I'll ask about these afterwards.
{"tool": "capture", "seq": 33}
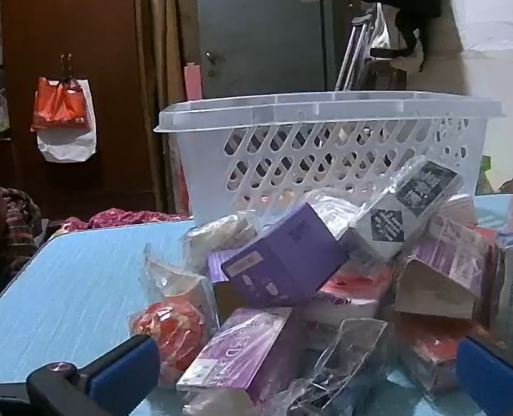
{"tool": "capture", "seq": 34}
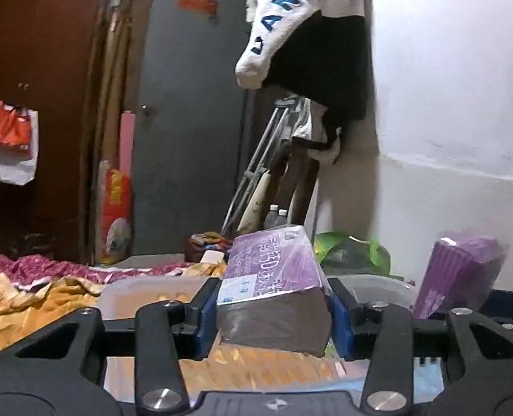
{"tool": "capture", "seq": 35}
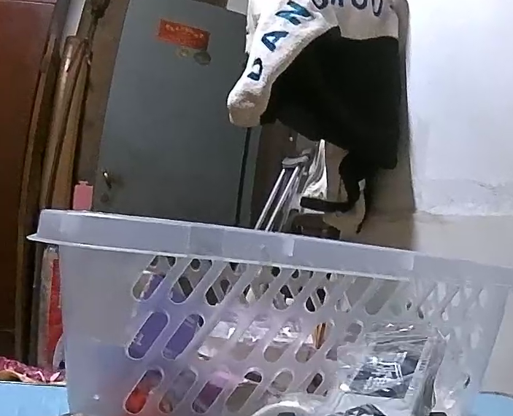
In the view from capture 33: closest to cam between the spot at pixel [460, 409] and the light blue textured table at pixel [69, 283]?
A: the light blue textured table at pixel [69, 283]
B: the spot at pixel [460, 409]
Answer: B: the spot at pixel [460, 409]
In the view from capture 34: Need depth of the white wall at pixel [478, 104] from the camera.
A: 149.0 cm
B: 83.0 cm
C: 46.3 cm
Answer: B: 83.0 cm
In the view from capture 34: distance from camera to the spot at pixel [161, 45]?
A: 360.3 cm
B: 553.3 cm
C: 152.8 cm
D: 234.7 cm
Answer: D: 234.7 cm
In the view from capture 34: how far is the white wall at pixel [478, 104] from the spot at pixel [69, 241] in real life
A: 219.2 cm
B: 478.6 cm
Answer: A: 219.2 cm
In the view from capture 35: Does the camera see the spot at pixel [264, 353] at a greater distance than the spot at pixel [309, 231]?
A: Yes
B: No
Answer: B: No
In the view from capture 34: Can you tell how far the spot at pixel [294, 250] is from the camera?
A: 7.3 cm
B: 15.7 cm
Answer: B: 15.7 cm
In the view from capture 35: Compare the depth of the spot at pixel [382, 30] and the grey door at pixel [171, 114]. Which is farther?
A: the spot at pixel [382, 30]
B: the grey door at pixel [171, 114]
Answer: B: the grey door at pixel [171, 114]
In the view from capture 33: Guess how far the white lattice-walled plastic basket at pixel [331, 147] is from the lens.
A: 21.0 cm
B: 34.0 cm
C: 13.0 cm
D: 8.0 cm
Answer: B: 34.0 cm
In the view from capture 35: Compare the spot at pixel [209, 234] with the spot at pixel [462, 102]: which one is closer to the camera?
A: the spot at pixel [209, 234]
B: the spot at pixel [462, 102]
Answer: A: the spot at pixel [209, 234]
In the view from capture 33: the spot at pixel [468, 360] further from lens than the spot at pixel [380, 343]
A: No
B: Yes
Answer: A: No
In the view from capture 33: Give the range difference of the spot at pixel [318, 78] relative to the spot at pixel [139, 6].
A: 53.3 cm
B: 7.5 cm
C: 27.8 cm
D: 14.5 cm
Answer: A: 53.3 cm
